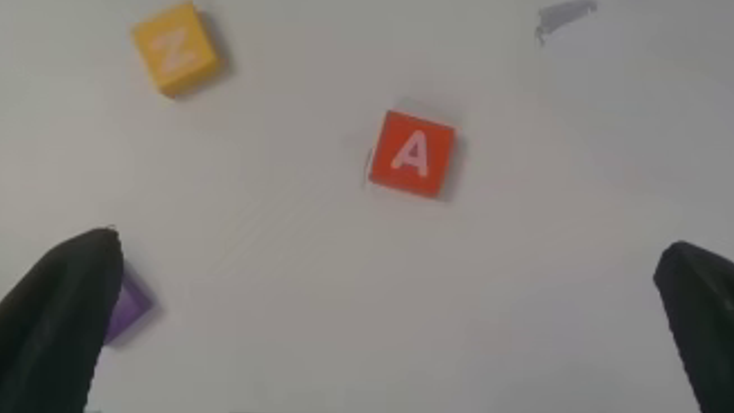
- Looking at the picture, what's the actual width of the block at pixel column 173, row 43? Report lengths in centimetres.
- 3.0 centimetres
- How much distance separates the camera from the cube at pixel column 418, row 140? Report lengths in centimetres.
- 30.6 centimetres
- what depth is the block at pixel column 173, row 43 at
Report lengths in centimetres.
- 31.2 centimetres
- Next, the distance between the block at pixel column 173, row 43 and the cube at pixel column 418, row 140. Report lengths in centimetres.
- 11.3 centimetres
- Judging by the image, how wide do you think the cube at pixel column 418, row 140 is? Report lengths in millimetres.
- 30 millimetres
